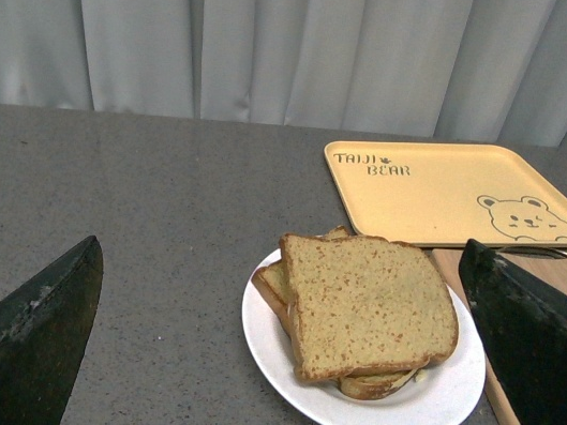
relative to the white plate at <443, 398>, is the bread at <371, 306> down or up in the photo
Answer:
up
What direction should the gripper shift laterally to get farther from the bread?
Answer:
left
So, are my fingers currently left of the white plate at <443, 398>?
Answer:
Yes
